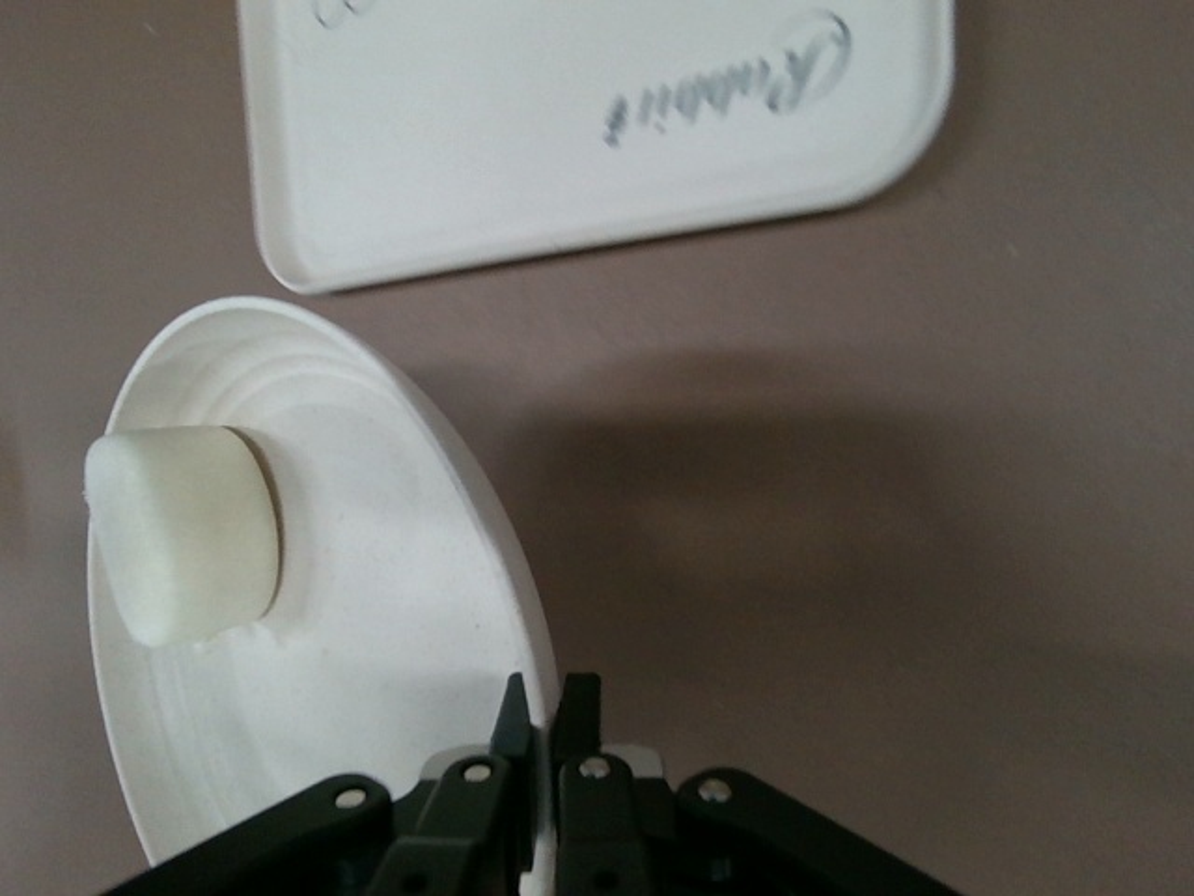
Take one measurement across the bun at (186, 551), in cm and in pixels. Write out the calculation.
Actual size: about 6.5 cm
Endpoints: (173, 427), (197, 641)
Size in pixels = sqrt((197 - 173)^2 + (641 - 427)^2) = 215 px
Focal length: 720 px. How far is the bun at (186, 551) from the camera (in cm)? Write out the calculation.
Distance = focal length * actual size / size in pixels = 720 * 6.5 / 215 = 21.8 cm
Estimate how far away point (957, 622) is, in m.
0.223
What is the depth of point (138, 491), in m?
0.203
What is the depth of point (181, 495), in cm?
20.9
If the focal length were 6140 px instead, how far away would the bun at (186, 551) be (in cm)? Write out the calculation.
Distance = focal length * actual size / size in pixels = 6140 * 6.5 / 215 = 185.6 cm
